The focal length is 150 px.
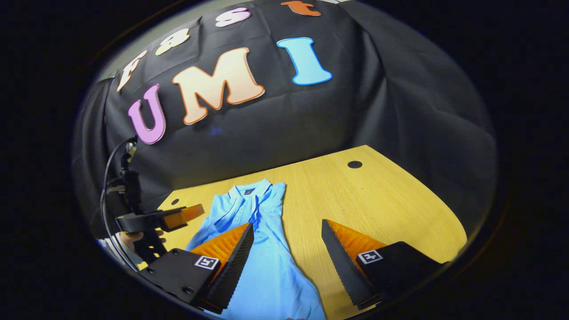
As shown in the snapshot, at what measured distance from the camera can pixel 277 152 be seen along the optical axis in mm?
593

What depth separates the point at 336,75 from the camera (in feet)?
1.540

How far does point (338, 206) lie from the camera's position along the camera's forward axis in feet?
1.076

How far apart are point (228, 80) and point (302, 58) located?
0.320 m

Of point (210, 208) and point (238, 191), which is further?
point (238, 191)

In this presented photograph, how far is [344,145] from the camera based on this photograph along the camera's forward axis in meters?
0.616

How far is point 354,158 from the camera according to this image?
521 millimetres

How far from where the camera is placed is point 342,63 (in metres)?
0.447

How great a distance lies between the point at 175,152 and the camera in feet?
1.672

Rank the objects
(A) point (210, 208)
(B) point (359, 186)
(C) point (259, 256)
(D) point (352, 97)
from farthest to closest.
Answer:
(D) point (352, 97) → (A) point (210, 208) → (B) point (359, 186) → (C) point (259, 256)

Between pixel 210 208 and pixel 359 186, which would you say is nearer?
pixel 359 186

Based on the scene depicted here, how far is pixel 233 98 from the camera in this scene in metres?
0.470

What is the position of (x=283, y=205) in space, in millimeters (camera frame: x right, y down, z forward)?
(-4, 133, 388)

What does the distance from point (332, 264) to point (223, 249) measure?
21.8 cm

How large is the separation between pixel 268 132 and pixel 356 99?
0.442 meters

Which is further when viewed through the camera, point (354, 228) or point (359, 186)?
point (359, 186)

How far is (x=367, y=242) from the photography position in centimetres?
8.3

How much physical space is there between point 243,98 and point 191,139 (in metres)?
0.307

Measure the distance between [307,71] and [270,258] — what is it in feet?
2.281

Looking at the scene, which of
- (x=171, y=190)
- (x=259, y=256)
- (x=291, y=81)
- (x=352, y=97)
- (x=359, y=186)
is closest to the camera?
(x=259, y=256)

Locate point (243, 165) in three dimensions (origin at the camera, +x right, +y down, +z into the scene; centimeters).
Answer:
(-17.9, 0.9, 60.4)

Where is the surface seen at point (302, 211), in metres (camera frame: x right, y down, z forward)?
(0.046, 0.141, 0.346)

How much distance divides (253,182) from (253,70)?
1.699 feet
